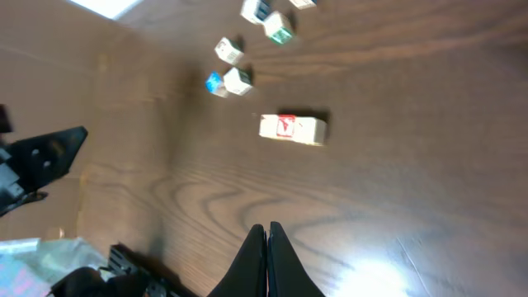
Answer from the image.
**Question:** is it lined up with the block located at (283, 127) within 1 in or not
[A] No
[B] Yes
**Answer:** A

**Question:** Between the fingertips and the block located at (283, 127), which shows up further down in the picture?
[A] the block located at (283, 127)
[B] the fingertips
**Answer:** B

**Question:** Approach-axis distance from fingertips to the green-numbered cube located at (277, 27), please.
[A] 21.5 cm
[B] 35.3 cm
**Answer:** B

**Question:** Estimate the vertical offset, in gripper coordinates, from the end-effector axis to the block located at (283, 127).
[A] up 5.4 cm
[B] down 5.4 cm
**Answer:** B

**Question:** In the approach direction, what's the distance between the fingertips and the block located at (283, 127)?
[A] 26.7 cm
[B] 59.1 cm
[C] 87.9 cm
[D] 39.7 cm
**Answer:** A

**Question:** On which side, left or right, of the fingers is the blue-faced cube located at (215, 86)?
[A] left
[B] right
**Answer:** A

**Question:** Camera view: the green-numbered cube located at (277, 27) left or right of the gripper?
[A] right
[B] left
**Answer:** A

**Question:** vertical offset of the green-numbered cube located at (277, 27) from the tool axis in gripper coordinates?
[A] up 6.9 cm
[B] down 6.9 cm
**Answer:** A

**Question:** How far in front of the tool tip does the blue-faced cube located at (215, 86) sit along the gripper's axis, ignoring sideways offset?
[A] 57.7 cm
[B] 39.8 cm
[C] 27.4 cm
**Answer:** B

